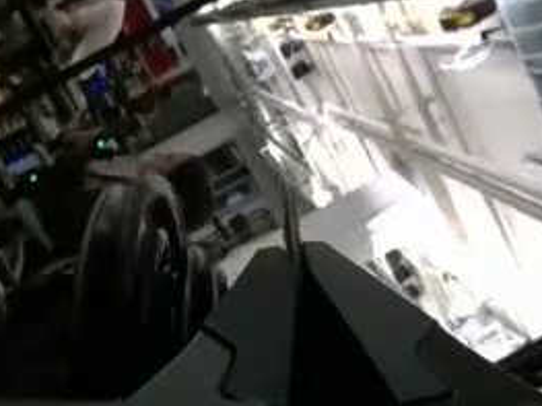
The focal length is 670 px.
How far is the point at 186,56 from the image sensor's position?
5084mm

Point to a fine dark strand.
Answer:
[285,231]

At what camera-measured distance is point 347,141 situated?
5.196 m

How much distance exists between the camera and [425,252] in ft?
16.511

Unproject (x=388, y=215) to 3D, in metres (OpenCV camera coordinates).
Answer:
(0.856, 0.084, 5.017)

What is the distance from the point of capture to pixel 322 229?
508.2 cm

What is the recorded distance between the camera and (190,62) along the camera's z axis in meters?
5.092

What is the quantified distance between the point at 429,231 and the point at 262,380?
5.093m

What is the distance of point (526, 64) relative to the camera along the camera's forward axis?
262.2 centimetres

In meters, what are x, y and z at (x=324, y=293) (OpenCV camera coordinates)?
(0.006, 0.011, 0.085)

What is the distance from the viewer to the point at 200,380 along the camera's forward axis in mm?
63

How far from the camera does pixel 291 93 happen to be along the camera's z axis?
5152 mm
